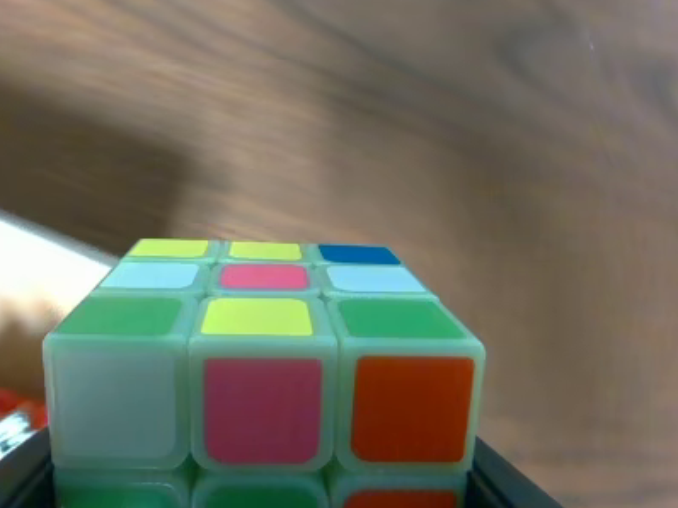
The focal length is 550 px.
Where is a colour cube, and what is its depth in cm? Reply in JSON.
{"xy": [268, 362], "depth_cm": 6.9}
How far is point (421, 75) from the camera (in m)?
0.313
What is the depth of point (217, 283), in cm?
9.1
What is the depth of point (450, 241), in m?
0.314
